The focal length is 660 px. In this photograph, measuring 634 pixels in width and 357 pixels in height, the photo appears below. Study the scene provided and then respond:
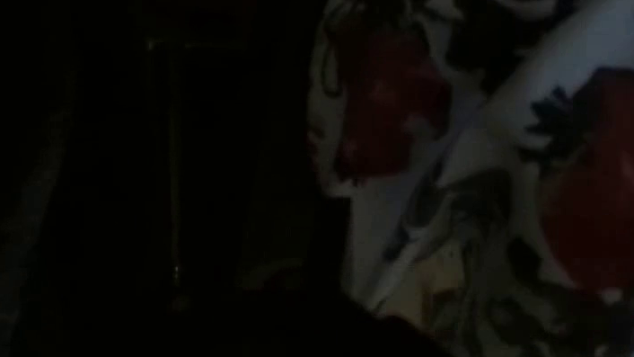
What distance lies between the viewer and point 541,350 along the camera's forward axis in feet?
0.55

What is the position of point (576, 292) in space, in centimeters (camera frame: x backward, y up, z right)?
(-15.5, -2.8, 6.3)

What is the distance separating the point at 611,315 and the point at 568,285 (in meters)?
0.01

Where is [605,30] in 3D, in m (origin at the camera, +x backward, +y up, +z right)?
(-0.152, 0.036, 0.070)

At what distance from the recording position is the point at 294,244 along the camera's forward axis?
0.24 meters

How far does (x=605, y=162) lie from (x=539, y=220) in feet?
0.07

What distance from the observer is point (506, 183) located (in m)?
0.16

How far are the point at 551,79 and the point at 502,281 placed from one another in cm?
5.4

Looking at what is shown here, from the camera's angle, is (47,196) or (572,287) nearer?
(572,287)

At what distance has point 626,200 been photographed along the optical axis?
0.500 feet

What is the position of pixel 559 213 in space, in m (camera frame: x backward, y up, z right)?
(-0.153, -0.008, 0.058)

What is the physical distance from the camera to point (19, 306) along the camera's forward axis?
0.646 feet

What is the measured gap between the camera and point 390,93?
0.18 metres

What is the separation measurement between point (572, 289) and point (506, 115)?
0.04 meters

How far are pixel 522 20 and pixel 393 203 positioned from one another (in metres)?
0.06

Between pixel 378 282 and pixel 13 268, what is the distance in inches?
4.15

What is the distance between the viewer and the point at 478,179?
0.550 feet

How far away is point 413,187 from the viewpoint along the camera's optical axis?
18.4cm

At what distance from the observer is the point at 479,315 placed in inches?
7.14

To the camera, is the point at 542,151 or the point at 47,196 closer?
the point at 542,151
